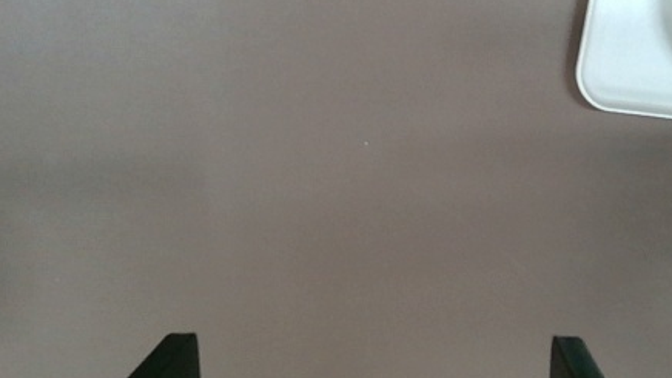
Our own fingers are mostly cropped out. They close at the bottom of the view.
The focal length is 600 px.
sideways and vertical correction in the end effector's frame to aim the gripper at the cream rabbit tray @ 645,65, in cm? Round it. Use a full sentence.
The alignment correction needed for the cream rabbit tray @ 645,65 in the gripper frame is 21 cm right and 10 cm up.
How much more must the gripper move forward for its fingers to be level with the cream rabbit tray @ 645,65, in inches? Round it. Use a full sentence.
The gripper's remaining advance to be level with the cream rabbit tray @ 645,65 is 14 in.
